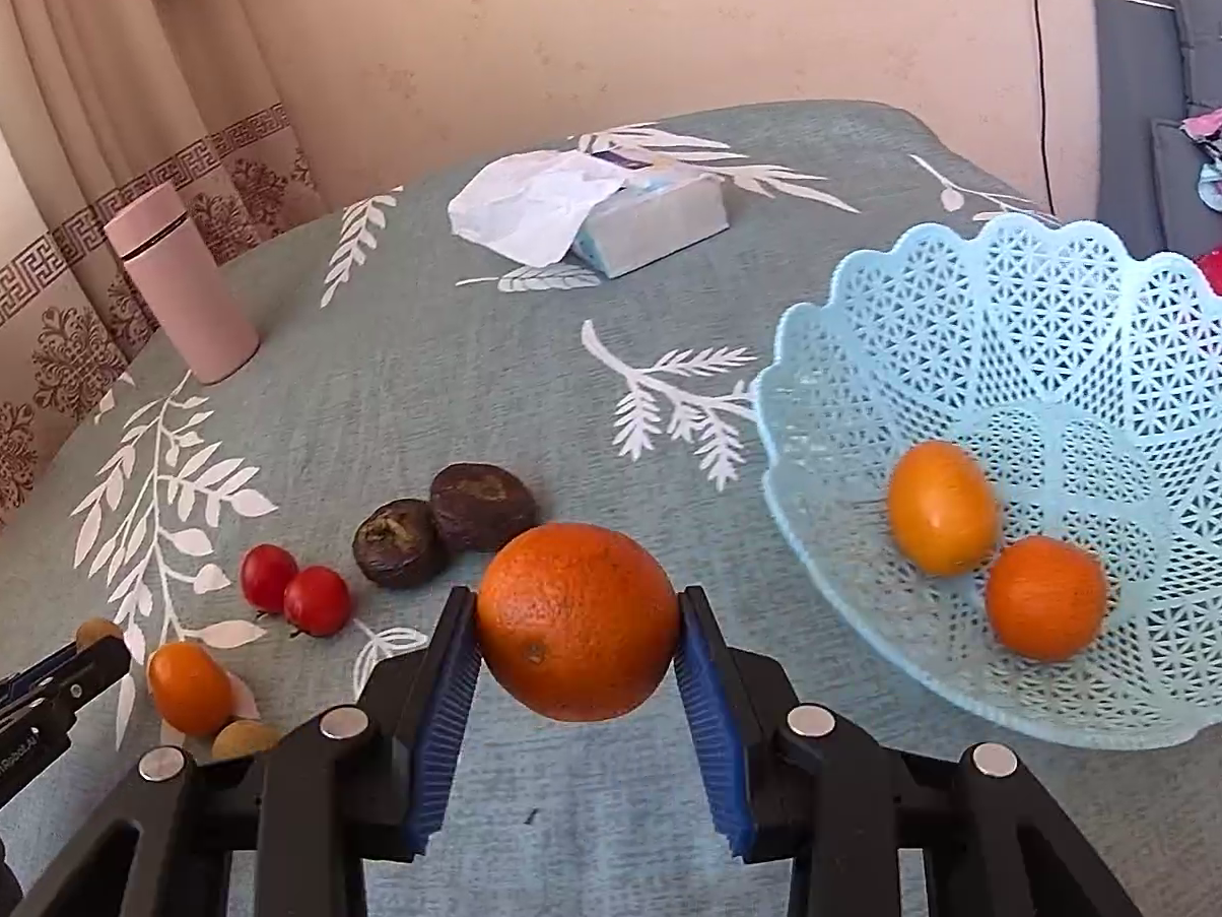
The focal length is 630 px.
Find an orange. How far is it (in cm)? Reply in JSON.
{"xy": [575, 606], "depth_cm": 10.2}
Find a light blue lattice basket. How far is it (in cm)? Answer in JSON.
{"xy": [1105, 441], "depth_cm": 17.5}
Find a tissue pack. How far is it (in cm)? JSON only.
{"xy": [666, 207], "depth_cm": 35.1}
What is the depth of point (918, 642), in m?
0.138
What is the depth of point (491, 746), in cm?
18.1
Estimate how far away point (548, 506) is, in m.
0.249
